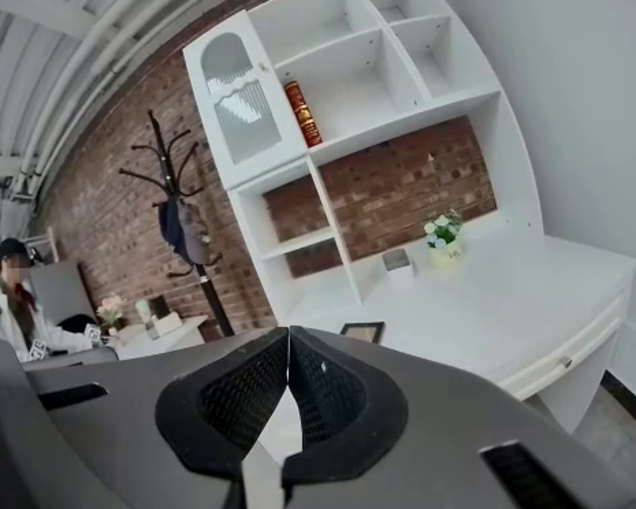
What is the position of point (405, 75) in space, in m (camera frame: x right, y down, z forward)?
(0.300, -0.550, 0.500)

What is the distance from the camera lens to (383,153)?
81.2cm

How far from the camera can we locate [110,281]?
1230 millimetres

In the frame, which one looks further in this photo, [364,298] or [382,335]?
[364,298]

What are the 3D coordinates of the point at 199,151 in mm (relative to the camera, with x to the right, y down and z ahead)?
(-619, -538, 887)

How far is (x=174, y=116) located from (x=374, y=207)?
120.0 centimetres

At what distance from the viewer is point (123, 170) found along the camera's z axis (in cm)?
55.4

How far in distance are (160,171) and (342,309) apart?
1.222 metres

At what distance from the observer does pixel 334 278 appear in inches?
34.87

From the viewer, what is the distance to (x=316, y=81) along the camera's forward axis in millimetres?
646

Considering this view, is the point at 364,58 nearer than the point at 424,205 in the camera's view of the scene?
Yes

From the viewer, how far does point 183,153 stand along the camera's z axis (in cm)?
89.7

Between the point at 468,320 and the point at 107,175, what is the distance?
2.087 m

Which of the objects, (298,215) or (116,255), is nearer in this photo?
(298,215)

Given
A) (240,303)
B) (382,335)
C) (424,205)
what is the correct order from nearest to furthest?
(382,335) → (424,205) → (240,303)

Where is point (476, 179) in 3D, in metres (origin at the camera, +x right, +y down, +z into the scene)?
(0.723, -0.310, 0.791)

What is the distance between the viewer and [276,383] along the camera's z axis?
0.091m

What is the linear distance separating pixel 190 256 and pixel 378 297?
70.3 centimetres

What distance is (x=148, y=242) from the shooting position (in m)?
1.068

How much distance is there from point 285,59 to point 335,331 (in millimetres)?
1065

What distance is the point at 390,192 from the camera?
33.53 inches

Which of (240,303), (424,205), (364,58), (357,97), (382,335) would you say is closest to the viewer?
(382,335)

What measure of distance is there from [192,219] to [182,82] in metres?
0.891
